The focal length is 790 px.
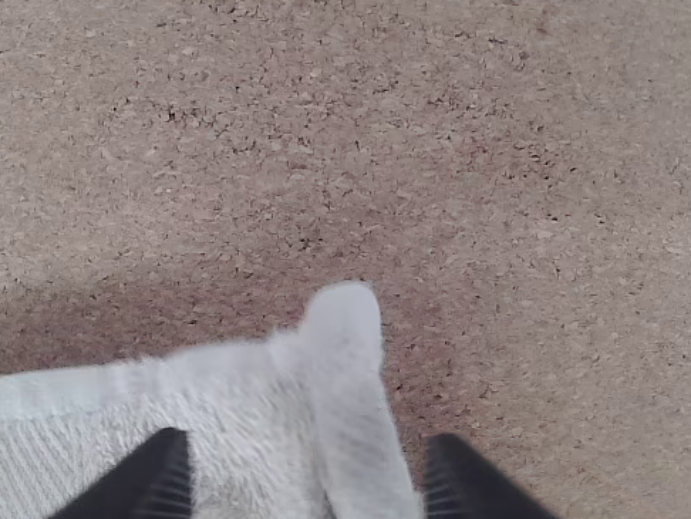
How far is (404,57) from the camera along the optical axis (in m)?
0.150

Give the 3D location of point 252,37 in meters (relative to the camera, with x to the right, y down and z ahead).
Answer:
(-0.018, -0.044, 0.148)

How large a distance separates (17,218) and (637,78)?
131 millimetres

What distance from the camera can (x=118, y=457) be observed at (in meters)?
0.138

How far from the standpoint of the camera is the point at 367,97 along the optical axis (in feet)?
0.488

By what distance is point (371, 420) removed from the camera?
14.0 centimetres

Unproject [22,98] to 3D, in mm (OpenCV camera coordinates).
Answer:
(-66, -33, 146)

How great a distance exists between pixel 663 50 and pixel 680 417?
3.12 inches

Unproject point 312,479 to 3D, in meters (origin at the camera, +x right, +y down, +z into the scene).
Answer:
(-0.006, 0.040, 0.138)

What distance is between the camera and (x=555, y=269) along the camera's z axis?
14.9cm

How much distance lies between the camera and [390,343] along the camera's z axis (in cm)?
14.6

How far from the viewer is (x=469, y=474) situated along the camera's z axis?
0.078m

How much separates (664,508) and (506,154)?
83 mm

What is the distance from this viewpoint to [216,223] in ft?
0.479

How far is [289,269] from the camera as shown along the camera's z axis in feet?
0.480

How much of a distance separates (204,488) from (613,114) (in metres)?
0.110
